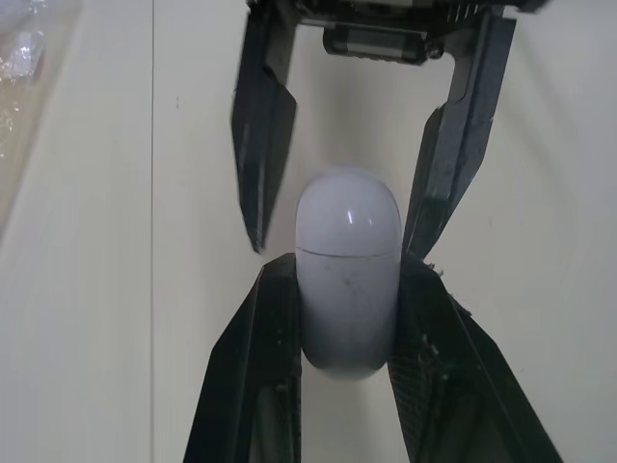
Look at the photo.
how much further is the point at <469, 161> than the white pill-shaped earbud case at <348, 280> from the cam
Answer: The point at <469, 161> sits deeper in the scene than the white pill-shaped earbud case at <348, 280>, by 0.034 metres.
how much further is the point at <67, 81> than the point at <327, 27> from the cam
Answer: The point at <67, 81> sits deeper in the scene than the point at <327, 27>, by 0.241 metres.
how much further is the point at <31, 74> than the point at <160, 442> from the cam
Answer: The point at <31, 74> sits deeper in the scene than the point at <160, 442>, by 0.140 metres.
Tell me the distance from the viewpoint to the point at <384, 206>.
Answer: Looking through the camera, the point at <384, 206> is about 0.072 metres away.
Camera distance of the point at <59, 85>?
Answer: The distance from the camera to the point at <59, 85> is 0.365 metres.
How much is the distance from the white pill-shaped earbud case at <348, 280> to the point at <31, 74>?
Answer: A straight line from the white pill-shaped earbud case at <348, 280> to the point at <31, 74> would be 0.436 metres long.
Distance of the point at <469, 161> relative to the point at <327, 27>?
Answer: In the real scene, the point at <327, 27> and the point at <469, 161> are separated by 0.063 metres, point to point.
